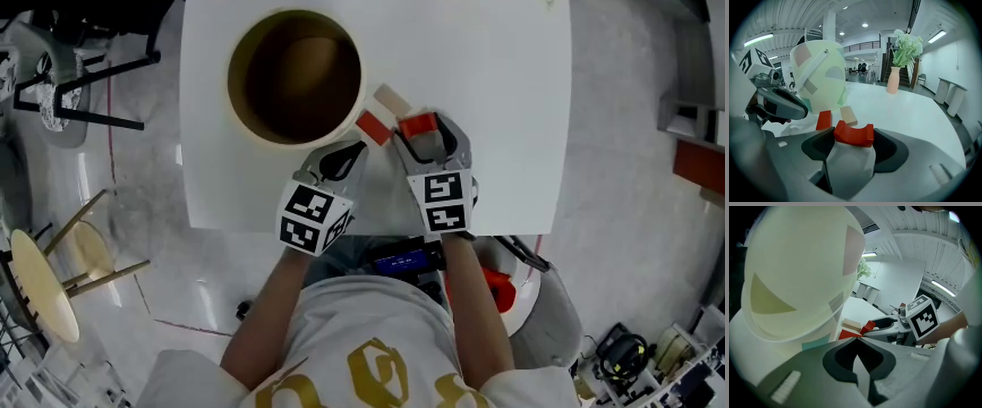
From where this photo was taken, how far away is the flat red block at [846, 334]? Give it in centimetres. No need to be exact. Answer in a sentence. The flat red block at [846, 334] sits 14 cm from the camera.
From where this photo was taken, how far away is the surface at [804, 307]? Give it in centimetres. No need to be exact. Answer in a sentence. The surface at [804, 307] sits 3 cm from the camera.
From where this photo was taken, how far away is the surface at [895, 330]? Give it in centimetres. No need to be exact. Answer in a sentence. The surface at [895, 330] sits 12 cm from the camera.
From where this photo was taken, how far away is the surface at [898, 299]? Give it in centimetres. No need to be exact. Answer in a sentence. The surface at [898, 299] sits 196 cm from the camera.
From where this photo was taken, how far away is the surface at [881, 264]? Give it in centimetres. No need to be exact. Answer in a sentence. The surface at [881, 264] sits 227 cm from the camera.
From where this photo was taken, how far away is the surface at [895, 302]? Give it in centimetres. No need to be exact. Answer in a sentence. The surface at [895, 302] sits 205 cm from the camera.
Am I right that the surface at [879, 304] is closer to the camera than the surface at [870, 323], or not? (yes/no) No
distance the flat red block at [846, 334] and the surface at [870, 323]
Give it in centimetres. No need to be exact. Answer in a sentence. The vector from the flat red block at [846, 334] to the surface at [870, 323] has a length of 10 cm.
